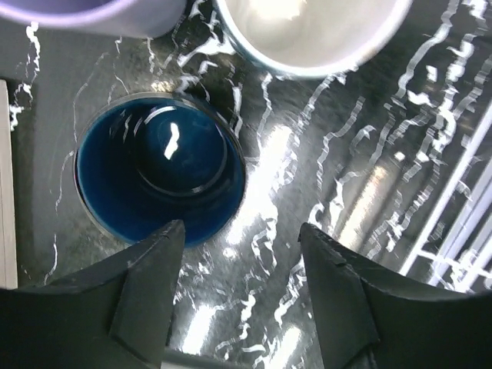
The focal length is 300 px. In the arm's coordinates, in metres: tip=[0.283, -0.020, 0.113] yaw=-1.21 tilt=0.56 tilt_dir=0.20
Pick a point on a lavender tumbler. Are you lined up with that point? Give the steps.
Lavender tumbler: pixel (89, 21)
Spot straight below the gripper: (235, 188)
Error right in the picture ≈ -0.051 m
Error up in the picture ≈ 0.085 m
Picture right, in the arm's axes = (cos(yaw), sin(yaw)) = (cos(-1.21), sin(-1.21)) = (0.353, -0.936)
Picture up, in the arm's axes = (-sin(yaw), cos(yaw)) = (0.936, 0.353)
Move = error right * picture right + error up * picture up = -0.051 * (0.353, -0.936) + 0.085 * (0.936, 0.353) = (0.062, 0.078) m
Goal = tip + move = (0.283, -0.020) + (0.062, 0.078) = (0.345, 0.058) m
Distance to move = sqrt(0.062^2 + 0.078^2) = 0.100 m
Lined up (within 0.02 m)? 0.100 >= 0.02, so no
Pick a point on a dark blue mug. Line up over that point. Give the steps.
Dark blue mug: pixel (159, 159)
Spot straight below the gripper: (235, 188)
Error right in the picture ≈ -0.056 m
Error up in the picture ≈ 0.014 m
Picture right, in the arm's axes = (cos(yaw), sin(yaw)) = (cos(-1.21), sin(-1.21)) = (0.353, -0.936)
Picture up, in the arm's axes = (-sin(yaw), cos(yaw)) = (0.936, 0.353)
Move = error right * picture right + error up * picture up = -0.056 * (0.353, -0.936) + 0.014 * (0.936, 0.353) = (-0.007, 0.057) m
Goal = tip + move = (0.283, -0.020) + (-0.007, 0.057) = (0.276, 0.037) m
Distance to move = sqrt((-0.007)^2 + 0.057^2) = 0.057 m
Lined up already (within 0.02 m)? 0.057 >= 0.02, so no
